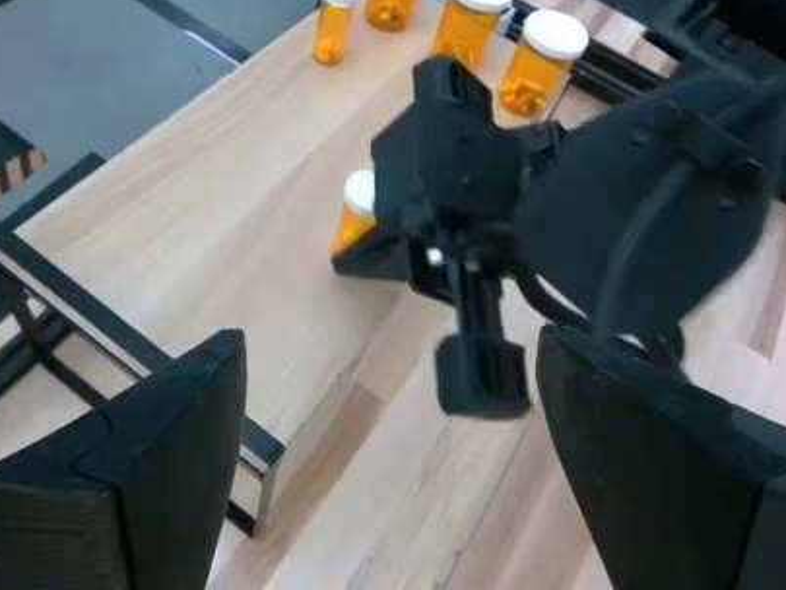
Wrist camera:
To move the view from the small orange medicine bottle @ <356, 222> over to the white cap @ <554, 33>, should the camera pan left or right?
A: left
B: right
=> B
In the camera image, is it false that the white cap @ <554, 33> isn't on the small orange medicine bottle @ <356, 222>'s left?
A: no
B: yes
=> A
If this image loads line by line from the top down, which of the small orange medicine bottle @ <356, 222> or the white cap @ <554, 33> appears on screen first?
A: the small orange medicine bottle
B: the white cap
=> B
